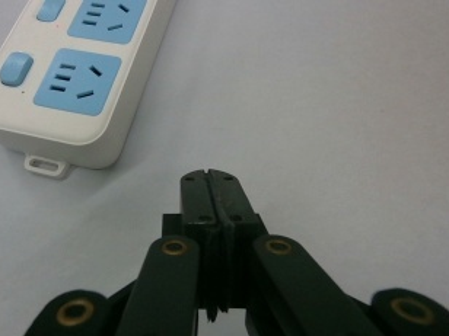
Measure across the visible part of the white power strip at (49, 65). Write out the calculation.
Physical size ≈ 7.5 cm
Opposite edges: (0, 48), (139, 98)
Size in the image = √((139 − 0)² + (98 − 48)²) = 148 px
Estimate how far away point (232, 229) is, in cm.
7.9
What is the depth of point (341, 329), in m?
0.049
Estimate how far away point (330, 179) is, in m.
0.156
